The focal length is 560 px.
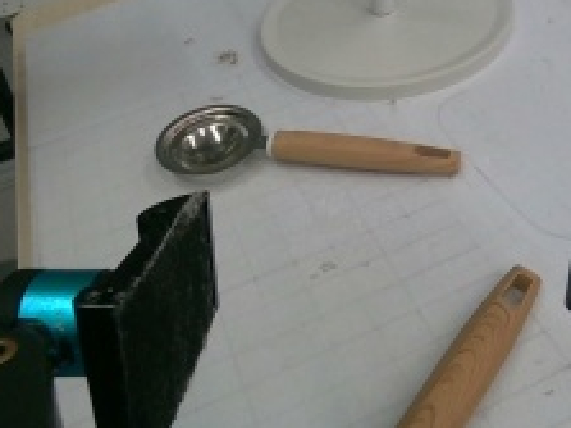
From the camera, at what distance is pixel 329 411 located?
0.842 ft

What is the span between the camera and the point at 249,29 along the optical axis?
498 mm

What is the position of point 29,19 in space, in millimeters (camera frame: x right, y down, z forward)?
(-265, -203, 601)

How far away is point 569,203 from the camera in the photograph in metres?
0.30

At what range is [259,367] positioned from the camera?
0.28 metres

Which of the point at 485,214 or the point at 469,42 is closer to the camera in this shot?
the point at 485,214

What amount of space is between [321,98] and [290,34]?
82 millimetres

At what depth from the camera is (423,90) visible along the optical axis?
390 mm

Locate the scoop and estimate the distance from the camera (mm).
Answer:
(305, 144), 352 mm

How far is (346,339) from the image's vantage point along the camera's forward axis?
0.28 m

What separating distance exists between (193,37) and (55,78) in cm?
12.6

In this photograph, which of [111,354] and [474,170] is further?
[474,170]

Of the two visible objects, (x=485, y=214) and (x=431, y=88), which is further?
(x=431, y=88)

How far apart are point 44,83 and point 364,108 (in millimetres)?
293

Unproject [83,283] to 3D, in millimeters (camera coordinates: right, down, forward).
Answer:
(-28, 10, 80)

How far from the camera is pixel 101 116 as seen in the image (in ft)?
1.49

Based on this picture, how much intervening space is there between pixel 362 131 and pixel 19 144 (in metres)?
0.27

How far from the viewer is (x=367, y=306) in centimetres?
28.8
